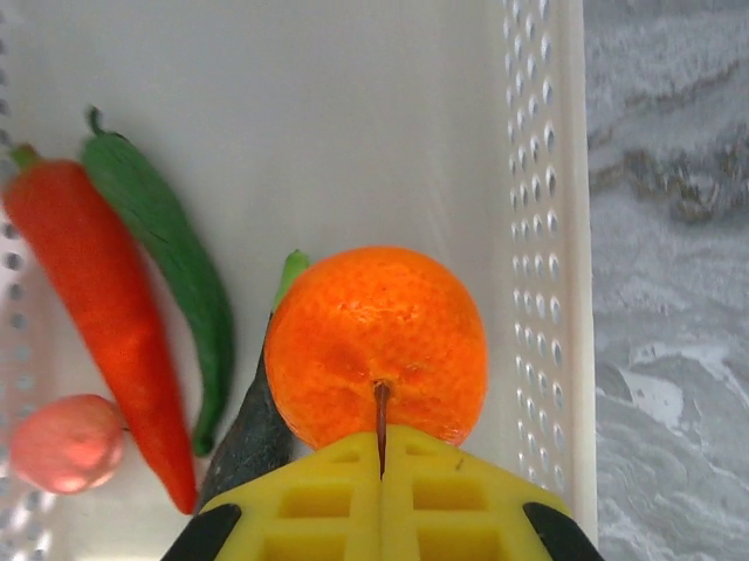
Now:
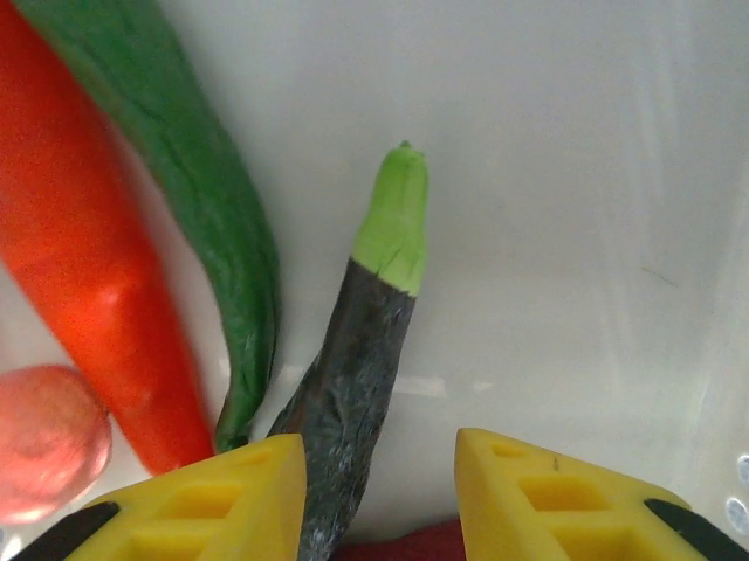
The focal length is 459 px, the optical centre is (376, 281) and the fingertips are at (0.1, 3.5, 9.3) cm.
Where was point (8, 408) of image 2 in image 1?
[66, 412]
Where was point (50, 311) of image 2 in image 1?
[97, 350]
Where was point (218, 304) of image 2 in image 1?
[195, 344]
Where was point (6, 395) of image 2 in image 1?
[65, 405]
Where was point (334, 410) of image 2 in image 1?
[262, 414]
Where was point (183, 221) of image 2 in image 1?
[177, 294]
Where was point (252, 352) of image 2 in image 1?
[215, 375]
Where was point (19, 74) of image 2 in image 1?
[95, 223]
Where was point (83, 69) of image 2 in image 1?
[128, 219]
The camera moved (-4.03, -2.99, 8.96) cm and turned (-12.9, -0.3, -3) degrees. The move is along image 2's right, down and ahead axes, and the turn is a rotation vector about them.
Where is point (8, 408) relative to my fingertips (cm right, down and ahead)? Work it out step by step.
Match in image 1: (66, 412)
Lens distortion: small
With the camera's turn undone = (66, 412) rotated by (12.9, 0.3, 3) degrees = (76, 290)
Disparity in y = 290 − 408 = -118 px
Pixels from centre = 290 − 281 = 9 px
Depth = (focal length × move down − pixels from centre × move ahead) ÷ disparity = (459 × (-2.99) − 9 × 8.96) ÷ (-118) = (-1372.41 − 80.64) ÷ (-118) = -1453.05 ÷ (-118) = 12.3 cm
Right of the camera ≈ -10.0 cm
Down from the camera ≈ 3.5 cm
Offset = (right, down, depth) − fingertips = (-10.0, 3.5, 12.3) − (0.1, 3.5, 9.3) = (-10.1, 0.0, 3.0) cm
Would the fingertips close on that exact spot? no
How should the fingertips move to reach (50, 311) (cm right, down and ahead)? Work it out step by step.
Match in image 1: (97, 350)
Lens distortion: small
With the camera's turn undone = (97, 350) rotated by (12.9, 0.3, 3) degrees = (101, 232)
Disparity in y = 232 − 311 = -79 px
Pixels from centre = 232 − 281 = -49 px
Depth = (focal length × move down − pixels from centre × move ahead) ÷ disparity = (459 × (-2.99) − (-49) × 8.96) ÷ (-79) = (-1372.41 − (-439.04)) ÷ (-79) = -933.37 ÷ (-79) = 11.8 cm
Right of the camera = (x − centre x) × depth ÷ focal length = (50 − 376) × 11.8 ÷ 459 = -8.4 cm
Down from the camera = (y − centre y) × depth ÷ focal length = (311 − 281) × 11.8 ÷ 459 = 0.8 cm
Offset = (right, down, depth) − fingertips = (-8.4, 0.8, 11.8) − (0.1, 3.5, 9.3) = (-8.5, -2.7, 2.5) cm
Would the fingertips close on that exact spot? no
